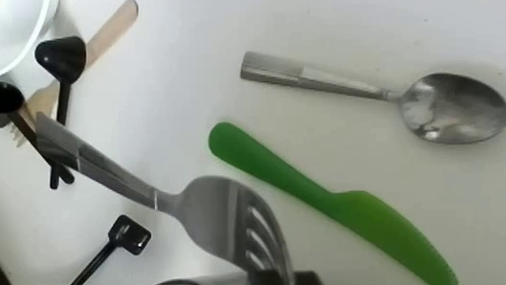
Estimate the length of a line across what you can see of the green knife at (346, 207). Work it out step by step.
Real span: about 16.6 cm
Endpoints: (214, 127), (454, 272)
Span in the image = sqrt((454 - 214)^2 + (272 - 127)^2) = 280 px
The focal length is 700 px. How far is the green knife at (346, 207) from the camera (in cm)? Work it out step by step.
Distance = focal length * real span / span in the image = 700 * 16.6 / 280 = 41.5 cm
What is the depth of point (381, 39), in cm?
37.4
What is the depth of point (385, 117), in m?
0.373
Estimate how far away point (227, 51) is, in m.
0.439
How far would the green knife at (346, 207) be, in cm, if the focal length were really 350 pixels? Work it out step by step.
Distance = focal length * real span / span in the image = 350 * 16.6 / 280 = 20.8 cm
